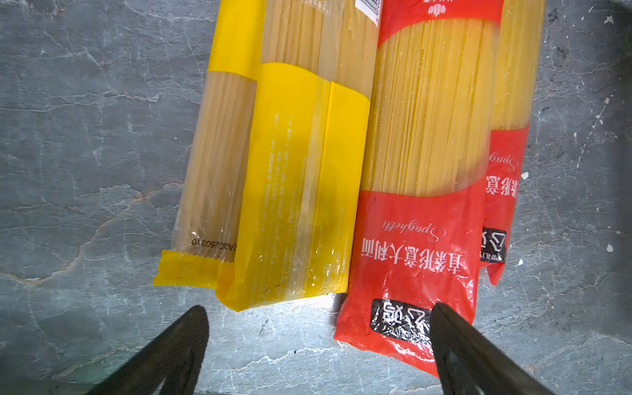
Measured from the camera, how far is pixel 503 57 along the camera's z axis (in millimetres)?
161

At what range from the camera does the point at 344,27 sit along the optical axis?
0.138m

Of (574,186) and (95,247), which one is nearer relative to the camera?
(95,247)

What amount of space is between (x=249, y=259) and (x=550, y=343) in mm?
274

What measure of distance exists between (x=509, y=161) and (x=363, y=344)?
15.5 cm

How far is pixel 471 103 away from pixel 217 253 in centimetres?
18.5

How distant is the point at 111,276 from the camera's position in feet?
0.540

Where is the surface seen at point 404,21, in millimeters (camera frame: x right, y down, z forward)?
(61, -115, 158)

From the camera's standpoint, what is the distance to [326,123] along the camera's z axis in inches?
5.38

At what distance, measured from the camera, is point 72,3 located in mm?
160

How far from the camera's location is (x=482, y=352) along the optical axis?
0.226 ft

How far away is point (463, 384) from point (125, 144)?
0.732 feet

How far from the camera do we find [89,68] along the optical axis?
16.2 cm

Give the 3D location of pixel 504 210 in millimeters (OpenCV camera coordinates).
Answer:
(130, 8, 159)

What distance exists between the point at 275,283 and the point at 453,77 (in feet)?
0.543

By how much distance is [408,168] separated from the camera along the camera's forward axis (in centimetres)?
15.3

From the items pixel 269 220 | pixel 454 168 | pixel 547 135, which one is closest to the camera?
pixel 269 220

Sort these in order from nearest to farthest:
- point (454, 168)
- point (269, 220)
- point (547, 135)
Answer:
point (269, 220), point (454, 168), point (547, 135)

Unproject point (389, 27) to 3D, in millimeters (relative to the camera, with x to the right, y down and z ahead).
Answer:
(52, -113, 162)

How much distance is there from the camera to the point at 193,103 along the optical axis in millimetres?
170

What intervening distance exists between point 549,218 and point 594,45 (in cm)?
16.1

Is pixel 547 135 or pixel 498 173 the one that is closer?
pixel 498 173

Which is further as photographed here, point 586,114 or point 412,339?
point 586,114
